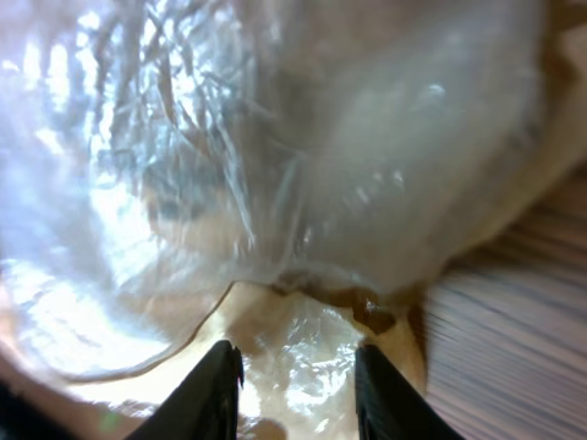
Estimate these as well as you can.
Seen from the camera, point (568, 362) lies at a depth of nine centimetres.
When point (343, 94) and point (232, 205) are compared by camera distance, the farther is point (232, 205).
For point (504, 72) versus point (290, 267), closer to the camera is point (504, 72).
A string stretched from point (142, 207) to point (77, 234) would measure five centimetres.
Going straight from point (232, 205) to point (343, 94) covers five centimetres.
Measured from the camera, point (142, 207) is fourteen centimetres away.
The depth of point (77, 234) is seventeen centimetres.
